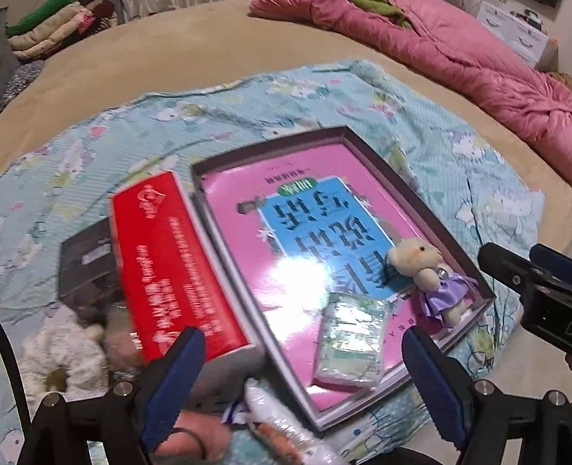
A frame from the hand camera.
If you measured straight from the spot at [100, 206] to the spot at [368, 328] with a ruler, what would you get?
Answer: 14.4 inches
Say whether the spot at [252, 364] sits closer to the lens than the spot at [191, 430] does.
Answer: no
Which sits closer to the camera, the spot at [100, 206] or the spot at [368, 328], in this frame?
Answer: the spot at [368, 328]
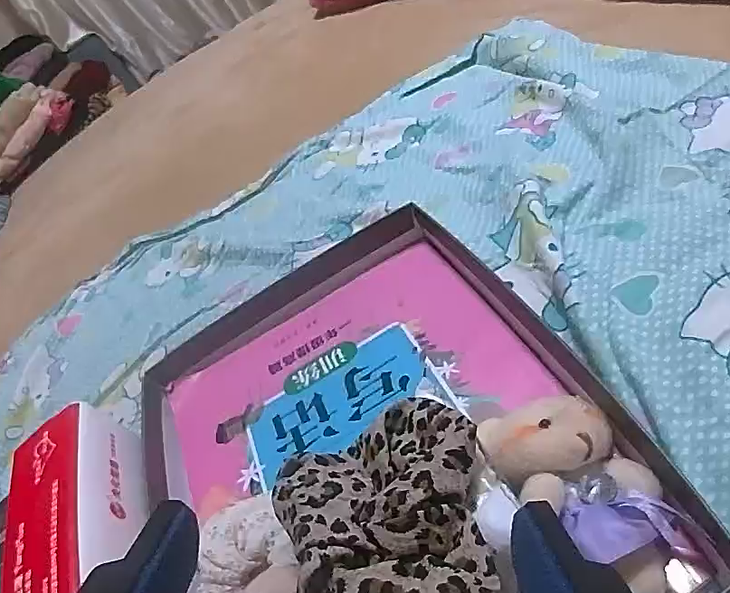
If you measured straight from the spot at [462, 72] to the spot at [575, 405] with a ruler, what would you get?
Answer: 18.6 inches
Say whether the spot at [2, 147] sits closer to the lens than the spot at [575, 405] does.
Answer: no
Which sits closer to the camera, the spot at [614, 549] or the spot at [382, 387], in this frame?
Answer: the spot at [614, 549]
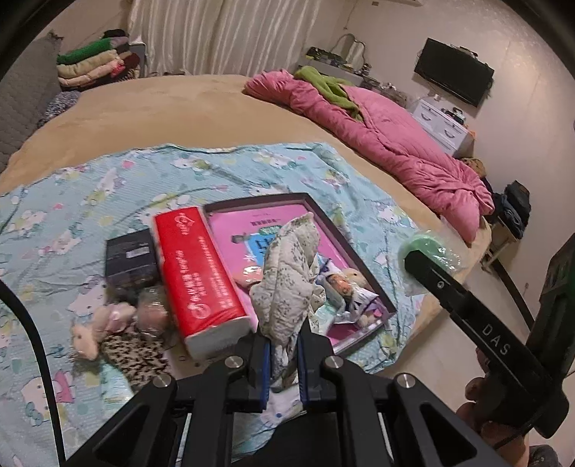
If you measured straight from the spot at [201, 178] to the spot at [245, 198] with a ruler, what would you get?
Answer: 5.8 inches
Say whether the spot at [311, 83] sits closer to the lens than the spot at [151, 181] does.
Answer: no
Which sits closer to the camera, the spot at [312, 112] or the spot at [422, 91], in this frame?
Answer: the spot at [312, 112]
